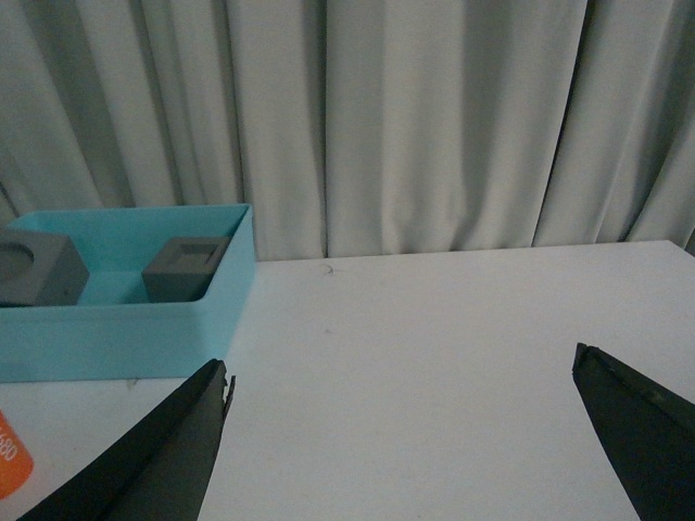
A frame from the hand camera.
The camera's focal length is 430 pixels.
Q: can u tell if the orange cylinder is left or right of gripper
Reply in plain English.
A: For the orange cylinder, it's left.
Q: Tell me how much farther the gripper must advance to line up with the orange cylinder. Measure in centimeters. Reply in plain English.
A: 14.3cm more.
